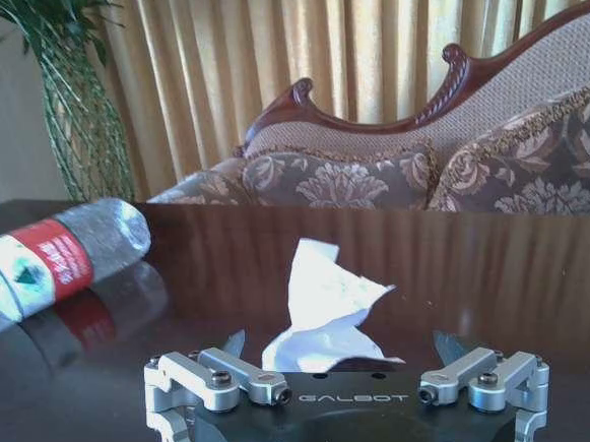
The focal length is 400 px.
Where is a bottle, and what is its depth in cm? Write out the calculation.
Location: (66, 258)
Edge pixels: (45, 219), (80, 290)
Apparent size = sqrt((80 - 45)**2 + (290 - 219)**2) = 79 px
Physical size ~ 6.2 cm
Distance = focal length * physical size / apparent size = 400 * 6.2 / 79 = 31.4 cm
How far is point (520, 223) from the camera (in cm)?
38.2
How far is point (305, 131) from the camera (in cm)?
157.9
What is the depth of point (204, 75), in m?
2.214
